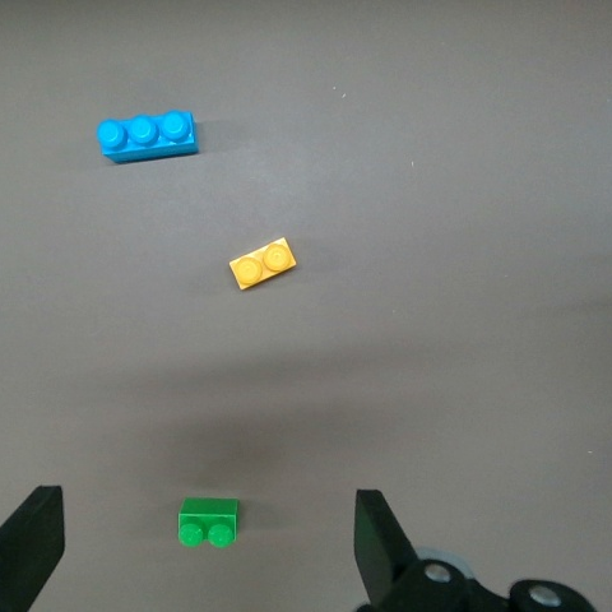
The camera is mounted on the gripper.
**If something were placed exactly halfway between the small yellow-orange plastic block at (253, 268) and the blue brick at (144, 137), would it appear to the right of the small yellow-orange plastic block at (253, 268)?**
no

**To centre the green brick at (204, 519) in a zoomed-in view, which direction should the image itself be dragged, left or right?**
right

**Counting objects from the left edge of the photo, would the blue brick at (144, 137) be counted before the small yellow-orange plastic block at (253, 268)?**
yes

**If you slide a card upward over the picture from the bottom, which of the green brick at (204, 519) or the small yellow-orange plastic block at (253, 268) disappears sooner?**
the green brick

